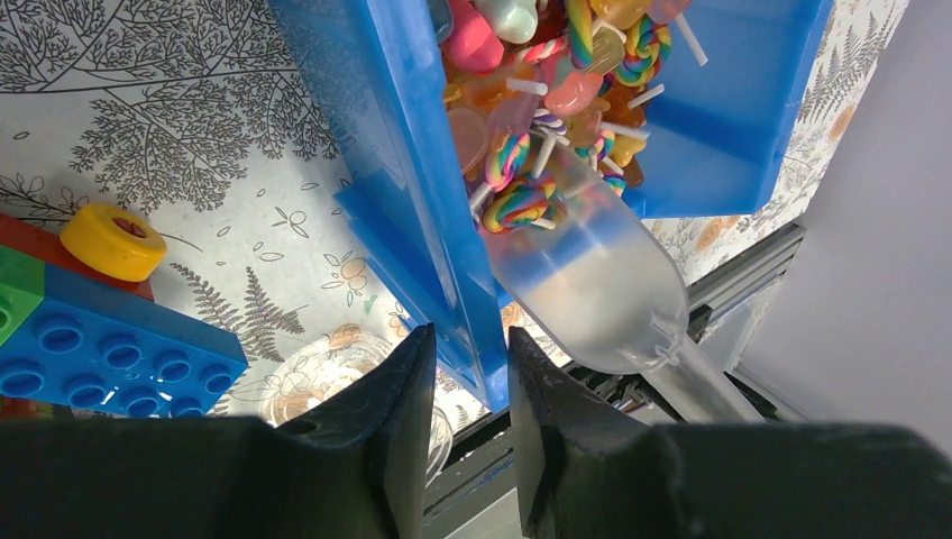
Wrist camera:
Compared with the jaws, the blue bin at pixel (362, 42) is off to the left.
